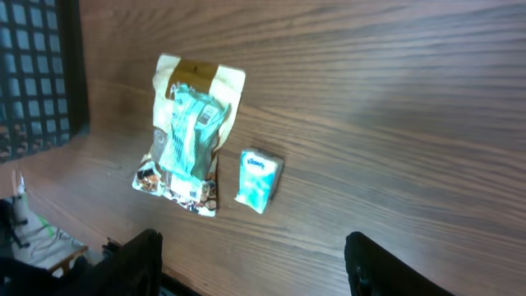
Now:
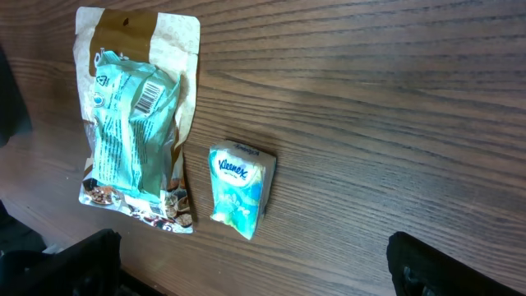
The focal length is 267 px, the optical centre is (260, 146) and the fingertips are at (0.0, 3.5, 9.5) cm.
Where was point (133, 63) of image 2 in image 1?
[197, 94]
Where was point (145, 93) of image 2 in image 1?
[205, 112]
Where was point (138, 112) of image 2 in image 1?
[200, 123]
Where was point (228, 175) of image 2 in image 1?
[252, 168]
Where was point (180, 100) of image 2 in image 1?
[224, 120]
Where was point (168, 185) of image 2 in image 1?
[206, 176]
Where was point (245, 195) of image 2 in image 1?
[263, 181]
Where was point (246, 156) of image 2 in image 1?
[266, 157]
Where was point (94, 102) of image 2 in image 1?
[171, 115]
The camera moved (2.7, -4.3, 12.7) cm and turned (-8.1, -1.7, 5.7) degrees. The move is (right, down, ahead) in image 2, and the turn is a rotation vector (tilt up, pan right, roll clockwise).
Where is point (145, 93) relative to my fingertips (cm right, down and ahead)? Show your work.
Match in image 1: (205, 112)
Lens distortion: small
Corrected for the turn = (205, 112) rotated by (8.1, 1.7, -5.7) degrees = (207, 78)
Parallax in x = 207 - 145 = 62 px
Pixels from centre = 207 - 260 = -53 px
Depth = (focal length · move right - pixels from centre · move ahead) / parallax = (267 · 2.7 - (-53) · 12.7) / 62 = (720.9 - (-673.1)) / 62 = 1394 / 62 = 22.5 cm
Right of the camera = (x - centre x) · depth / focal length = (145 - 260) · 22.5 / 267 = -9.7 cm
Down from the camera = (y - centre y) · depth / focal length = (93 - 146) · 22.5 / 267 = -4.5 cm
From the fingertips = (right, down, depth) - fingertips = (-9.7, -4.5, 22.5) - (0.0, 3.5, 9.5) = (-9.7, -8.0, 13.0) cm
Between the fingers? no
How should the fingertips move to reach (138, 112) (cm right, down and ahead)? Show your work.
Match in image 1: (200, 123)
Lens distortion: small
Corrected for the turn = (200, 123) rotated by (8.1, 1.7, -5.7) degrees = (203, 90)
Parallax in x = 203 - 138 = 65 px
Pixels from centre = 203 - 260 = -57 px
Depth = (focal length · move right - pixels from centre · move ahead) / parallax = (267 · 2.7 - (-57) · 12.7) / 65 = (720.9 - (-723.9)) / 65 = 1444.8 / 65 = 22.2 cm
Right of the camera = (x - centre x) · depth / focal length = (138 - 260) · 22.2 / 267 = -10.1 cm
Down from the camera = (y - centre y) · depth / focal length = (112 - 146) · 22.2 / 267 = -2.8 cm
From the fingertips = (right, down, depth) - fingertips = (-10.1, -2.8, 22.2) - (0.0, 3.5, 9.5) = (-10.1, -6.3, 12.7) cm
Between the fingers? no
